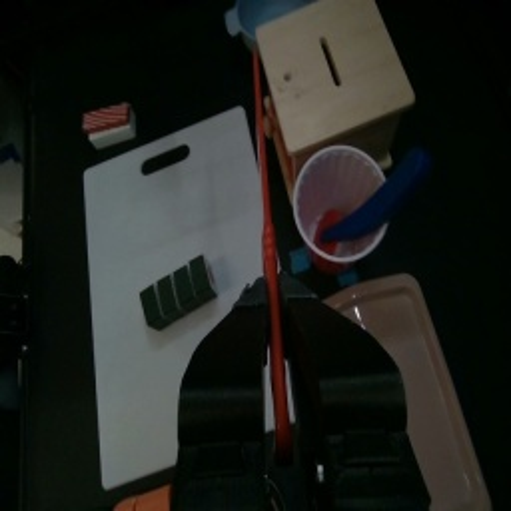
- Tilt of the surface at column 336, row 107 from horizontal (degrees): 1
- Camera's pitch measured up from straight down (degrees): 21
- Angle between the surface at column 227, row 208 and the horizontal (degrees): 0
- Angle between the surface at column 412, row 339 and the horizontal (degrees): 1
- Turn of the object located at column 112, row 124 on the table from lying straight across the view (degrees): 8
